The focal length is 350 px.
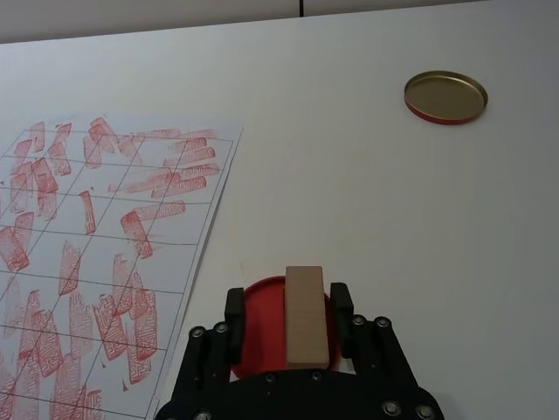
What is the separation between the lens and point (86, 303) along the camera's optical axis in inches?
8.31

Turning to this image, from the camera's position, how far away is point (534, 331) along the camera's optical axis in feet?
0.612

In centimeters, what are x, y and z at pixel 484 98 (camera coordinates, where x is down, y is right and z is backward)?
(-9.3, 17.3, -28.4)

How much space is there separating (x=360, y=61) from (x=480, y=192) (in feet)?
0.548

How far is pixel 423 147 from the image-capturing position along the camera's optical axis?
0.266m

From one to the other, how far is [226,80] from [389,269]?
0.738ft

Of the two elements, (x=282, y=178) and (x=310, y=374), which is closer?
(x=310, y=374)

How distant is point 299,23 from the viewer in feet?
1.207

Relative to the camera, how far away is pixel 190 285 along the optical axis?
0.214m

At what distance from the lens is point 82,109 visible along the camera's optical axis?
31.3 centimetres

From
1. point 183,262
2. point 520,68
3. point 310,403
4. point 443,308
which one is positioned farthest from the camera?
point 520,68

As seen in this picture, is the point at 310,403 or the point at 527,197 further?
the point at 527,197

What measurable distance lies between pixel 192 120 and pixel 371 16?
0.229 metres

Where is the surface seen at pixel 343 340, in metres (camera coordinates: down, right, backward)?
(0.057, 0.029, -0.149)

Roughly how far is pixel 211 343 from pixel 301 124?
19.7 centimetres

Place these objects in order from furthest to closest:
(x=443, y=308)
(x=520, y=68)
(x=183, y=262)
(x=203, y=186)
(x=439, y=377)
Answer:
(x=520, y=68)
(x=203, y=186)
(x=183, y=262)
(x=443, y=308)
(x=439, y=377)

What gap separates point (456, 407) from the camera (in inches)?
6.61

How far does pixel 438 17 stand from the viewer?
14.10 inches

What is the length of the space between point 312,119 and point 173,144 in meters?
0.117

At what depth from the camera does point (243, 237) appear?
0.232m

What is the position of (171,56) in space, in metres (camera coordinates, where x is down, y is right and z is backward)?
(-0.157, -0.108, -0.350)

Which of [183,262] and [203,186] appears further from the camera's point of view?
[203,186]

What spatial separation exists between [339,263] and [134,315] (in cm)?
12.8
